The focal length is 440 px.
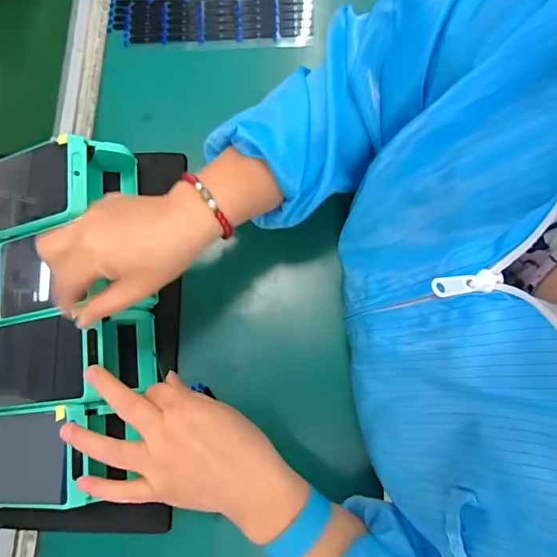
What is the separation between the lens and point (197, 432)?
303 mm

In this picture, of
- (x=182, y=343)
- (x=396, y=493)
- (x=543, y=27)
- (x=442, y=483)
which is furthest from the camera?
(x=182, y=343)

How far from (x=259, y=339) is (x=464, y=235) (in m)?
0.243

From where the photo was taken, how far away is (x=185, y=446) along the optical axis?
299 mm

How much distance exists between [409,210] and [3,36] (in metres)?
0.508

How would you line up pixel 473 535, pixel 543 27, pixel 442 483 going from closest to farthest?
pixel 543 27 < pixel 473 535 < pixel 442 483

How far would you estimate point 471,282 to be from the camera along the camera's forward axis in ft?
0.696

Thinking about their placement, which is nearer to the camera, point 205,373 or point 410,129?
point 410,129

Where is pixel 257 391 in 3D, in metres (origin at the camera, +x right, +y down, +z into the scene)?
(-0.020, 0.107, 0.410)

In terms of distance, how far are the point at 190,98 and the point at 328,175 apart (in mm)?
203

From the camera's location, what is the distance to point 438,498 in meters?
0.260

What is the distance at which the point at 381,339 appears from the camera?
28.6 centimetres

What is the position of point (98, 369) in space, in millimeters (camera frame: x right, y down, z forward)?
(-138, 70, 334)

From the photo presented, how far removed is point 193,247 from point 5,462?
241mm

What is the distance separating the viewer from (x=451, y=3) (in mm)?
258

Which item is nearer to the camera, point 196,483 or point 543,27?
point 543,27

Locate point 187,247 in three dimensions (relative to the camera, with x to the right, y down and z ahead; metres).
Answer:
(-0.064, -0.021, 0.313)

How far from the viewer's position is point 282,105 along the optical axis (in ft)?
1.096

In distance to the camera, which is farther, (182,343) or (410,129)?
(182,343)

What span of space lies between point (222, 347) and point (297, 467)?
0.127m

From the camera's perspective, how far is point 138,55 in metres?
0.476

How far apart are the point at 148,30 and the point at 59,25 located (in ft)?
0.486

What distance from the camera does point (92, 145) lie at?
15.68 inches
